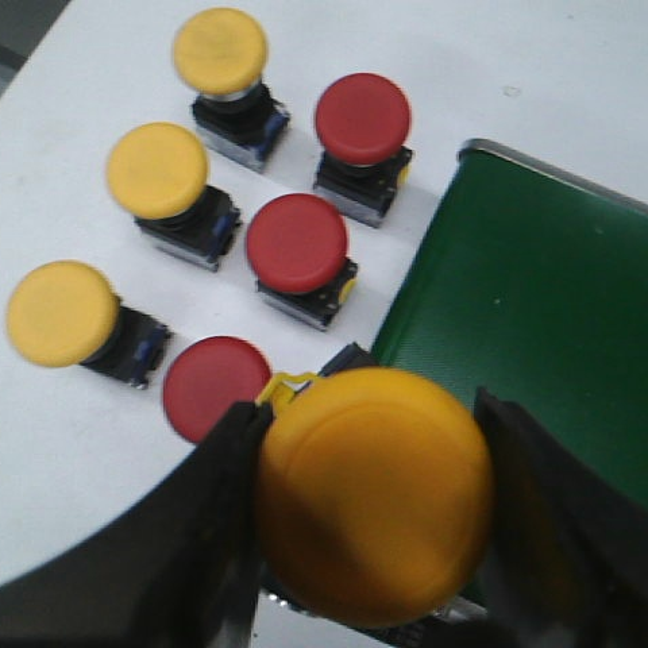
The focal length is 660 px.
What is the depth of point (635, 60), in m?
0.35
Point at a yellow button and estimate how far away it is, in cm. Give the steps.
Position in the image: (375, 493)
Opposite edges: (255, 498), (492, 498)
Apparent size = 492 - 255 = 237 px
Real size ~ 3.8 cm
Depth = focal length * real size / apparent size = 660 * 3.8 / 237 = 10.6 cm
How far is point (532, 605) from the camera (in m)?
0.09
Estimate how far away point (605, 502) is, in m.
0.09
